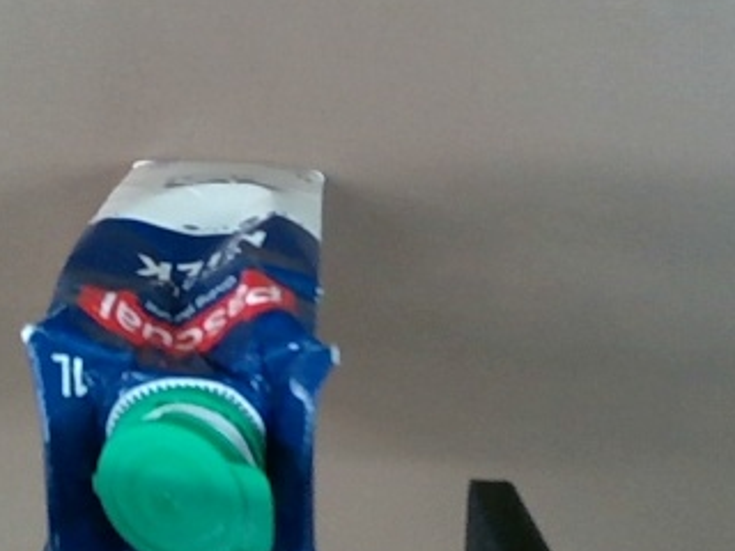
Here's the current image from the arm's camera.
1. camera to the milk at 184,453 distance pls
I'd estimate 16.1 centimeters.
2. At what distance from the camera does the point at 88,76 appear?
It's about 32.9 centimeters away.
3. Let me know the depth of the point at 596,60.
Somewhere near 34.8 centimeters.
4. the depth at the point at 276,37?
It's 33.2 centimeters away.
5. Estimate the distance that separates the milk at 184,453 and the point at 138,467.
Somewhere around 1.0 centimeters.
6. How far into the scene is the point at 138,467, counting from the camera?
I'd say 16.3 centimeters.
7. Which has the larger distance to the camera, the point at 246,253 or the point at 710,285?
It's the point at 710,285.
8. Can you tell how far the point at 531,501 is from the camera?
The camera is 40.2 centimeters from the point at 531,501.
